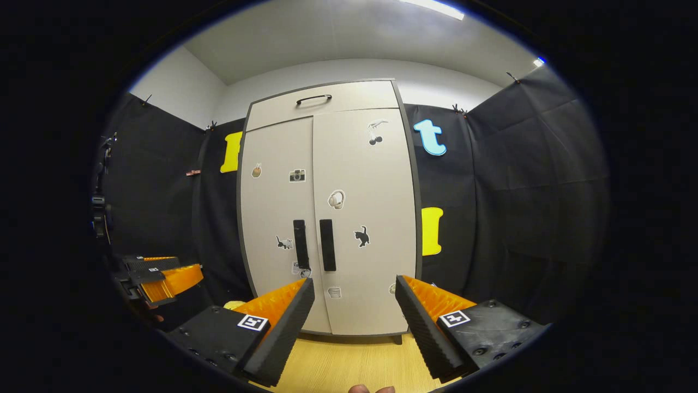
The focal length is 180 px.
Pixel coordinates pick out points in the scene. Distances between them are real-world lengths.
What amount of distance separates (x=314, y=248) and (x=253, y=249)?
20.6 cm

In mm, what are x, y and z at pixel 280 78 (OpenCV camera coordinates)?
(-583, -1146, 1028)

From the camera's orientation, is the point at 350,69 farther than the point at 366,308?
Yes

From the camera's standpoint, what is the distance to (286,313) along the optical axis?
8.2cm

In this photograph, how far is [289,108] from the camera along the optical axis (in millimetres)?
477

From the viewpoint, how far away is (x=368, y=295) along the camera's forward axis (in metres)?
0.423

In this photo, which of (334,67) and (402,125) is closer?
(402,125)

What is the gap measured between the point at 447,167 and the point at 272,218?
3.349 ft

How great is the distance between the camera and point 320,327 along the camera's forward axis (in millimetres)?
440

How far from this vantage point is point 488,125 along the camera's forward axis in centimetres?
75.1

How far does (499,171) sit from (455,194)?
0.345 meters

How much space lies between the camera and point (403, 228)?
42.5 cm

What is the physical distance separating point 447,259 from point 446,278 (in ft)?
0.530

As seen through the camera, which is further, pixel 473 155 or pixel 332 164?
pixel 473 155

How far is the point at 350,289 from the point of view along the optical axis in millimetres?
427

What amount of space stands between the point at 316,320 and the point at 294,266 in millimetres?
237

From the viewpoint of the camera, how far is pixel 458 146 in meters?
0.970

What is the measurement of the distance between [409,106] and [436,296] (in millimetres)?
1300

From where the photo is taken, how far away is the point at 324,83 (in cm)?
48.7

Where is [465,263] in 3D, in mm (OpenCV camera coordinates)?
(789, 487, 937)

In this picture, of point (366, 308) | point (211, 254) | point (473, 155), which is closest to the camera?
point (366, 308)

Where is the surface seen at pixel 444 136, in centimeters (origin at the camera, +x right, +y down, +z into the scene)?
(62.7, -48.3, 97.6)

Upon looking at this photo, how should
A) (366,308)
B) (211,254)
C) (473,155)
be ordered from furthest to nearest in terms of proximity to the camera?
(473,155) > (211,254) > (366,308)
